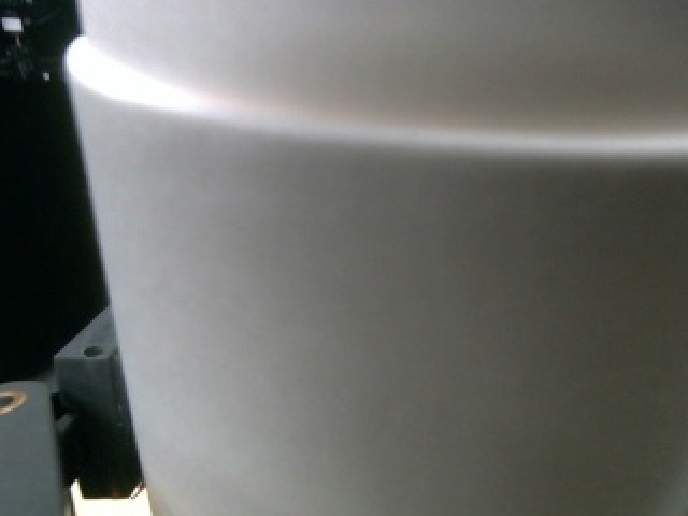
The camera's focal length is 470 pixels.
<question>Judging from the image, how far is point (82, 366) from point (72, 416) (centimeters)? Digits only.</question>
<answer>1</answer>
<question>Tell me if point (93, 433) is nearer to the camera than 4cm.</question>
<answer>no</answer>
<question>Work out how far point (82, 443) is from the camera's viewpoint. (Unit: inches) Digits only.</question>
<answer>3</answer>
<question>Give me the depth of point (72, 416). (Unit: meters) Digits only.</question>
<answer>0.07</answer>
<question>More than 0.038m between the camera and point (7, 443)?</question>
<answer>yes</answer>
